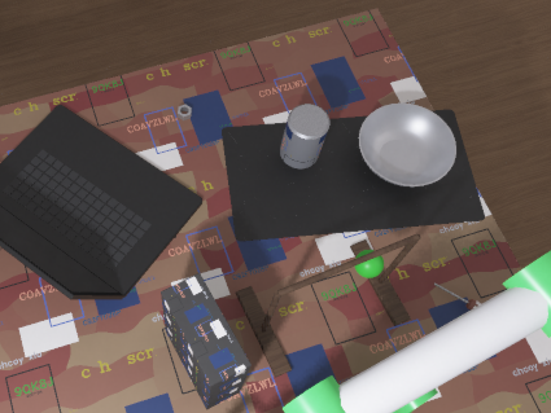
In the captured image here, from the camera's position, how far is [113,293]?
1.019 meters

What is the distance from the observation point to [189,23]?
84.32 inches

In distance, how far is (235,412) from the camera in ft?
3.299

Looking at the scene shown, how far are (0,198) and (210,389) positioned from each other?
0.564 meters

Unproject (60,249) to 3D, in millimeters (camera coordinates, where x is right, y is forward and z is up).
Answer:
(-381, 1077, -74)

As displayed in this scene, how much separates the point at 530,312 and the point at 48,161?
852 millimetres

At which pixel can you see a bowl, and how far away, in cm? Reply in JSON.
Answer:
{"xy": [407, 145], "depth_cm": 127.0}

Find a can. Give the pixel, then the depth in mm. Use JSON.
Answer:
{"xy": [304, 135], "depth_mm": 1126}

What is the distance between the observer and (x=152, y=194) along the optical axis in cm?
114.8

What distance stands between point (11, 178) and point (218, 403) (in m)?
0.561

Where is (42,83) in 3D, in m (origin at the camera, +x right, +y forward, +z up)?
(-0.745, 1.971, 0.395)

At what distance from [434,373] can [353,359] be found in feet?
1.355

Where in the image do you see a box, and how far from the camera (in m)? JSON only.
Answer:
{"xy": [204, 341], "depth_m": 0.835}

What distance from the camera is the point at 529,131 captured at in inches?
82.67

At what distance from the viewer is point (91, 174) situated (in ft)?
3.778

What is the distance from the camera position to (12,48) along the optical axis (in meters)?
2.017

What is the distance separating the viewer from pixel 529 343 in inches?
44.29
